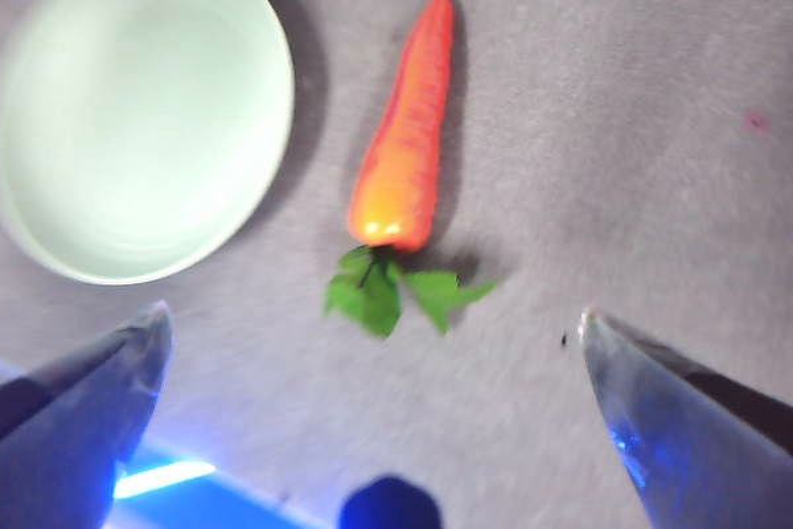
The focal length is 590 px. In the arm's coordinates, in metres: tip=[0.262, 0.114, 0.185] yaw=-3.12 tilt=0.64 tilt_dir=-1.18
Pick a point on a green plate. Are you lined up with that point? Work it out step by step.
Green plate: at (139, 107)
Going straight down, the gripper lands at: (465, 335)
Gap right in the image ≈ -0.195 m
Gap up in the image ≈ 0.135 m
Image right, in the arm's axes = (cos(yaw), sin(yaw)) = (cos(-3.12), sin(-3.12)) = (-1.000, -0.022)
Image up, in the arm's axes = (-sin(yaw), cos(yaw)) = (0.022, -1.000)
Move = gap right · image right + gap up · image up = -0.195 · (-1.000, -0.022) + 0.135 · (0.022, -1.000) = (0.198, -0.131) m
New position = tip + move = (0.262, 0.114) + (0.198, -0.131) = (0.460, -0.017) m
Length of the move = √(0.198² + (-0.131)²) = 0.237 m
Lined up (within 0.02 m)? 0.237 ≥ 0.02, so no
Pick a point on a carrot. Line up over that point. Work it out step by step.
Carrot: at (406, 132)
Going straight down, the gripper lands at: (465, 335)
Gap right in the image ≈ -0.023 m
Gap up in the image ≈ 0.096 m
Image right, in the arm's axes = (cos(yaw), sin(yaw)) = (cos(-3.12), sin(-3.12)) = (-1.000, -0.022)
Image up, in the arm's axes = (-sin(yaw), cos(yaw)) = (0.022, -1.000)
Move = gap right · image right + gap up · image up = -0.023 · (-1.000, -0.022) + 0.096 · (0.022, -1.000) = (0.025, -0.095) m
New position = tip + move = (0.262, 0.114) + (0.025, -0.095) = (0.287, 0.019) m
Length of the move = √(0.025² + (-0.095)²) = 0.098 m
Lined up already (within 0.02 m)? 0.098 ≥ 0.02, so no
